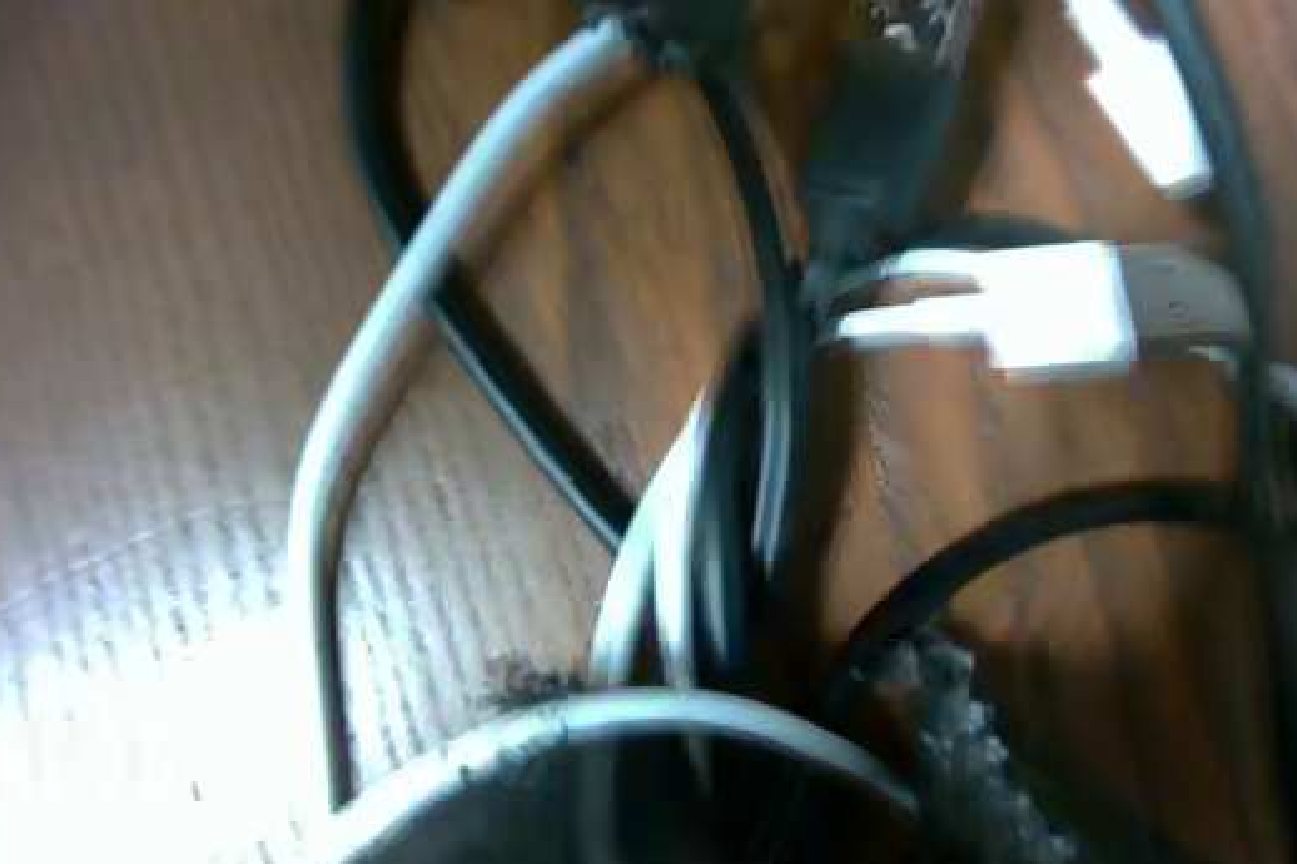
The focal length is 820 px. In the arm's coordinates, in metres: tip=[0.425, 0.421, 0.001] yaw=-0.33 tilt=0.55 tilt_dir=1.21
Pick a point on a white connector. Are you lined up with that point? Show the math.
White connector: pixel (1138, 86)
Going straight down, the gripper lands at: (719, 745)
Gap right in the picture ≈ 0.055 m
Gap up in the picture ≈ 0.083 m
Picture right, in the arm's axes = (cos(yaw), sin(yaw)) = (cos(-0.33), sin(-0.33)) = (0.946, -0.324)
Picture up, in the arm's axes = (-sin(yaw), cos(yaw)) = (0.324, 0.946)
Move = gap right · picture right + gap up · picture up = 0.055 · (0.946, -0.324) + 0.083 · (0.324, 0.946) = (0.079, 0.061) m
New position = tip + move = (0.425, 0.421) + (0.079, 0.061) = (0.504, 0.482) m
Length of the move = √(0.079² + 0.061²) = 0.100 m
Lined up (within 0.02 m)? 0.100 ≥ 0.02, so no
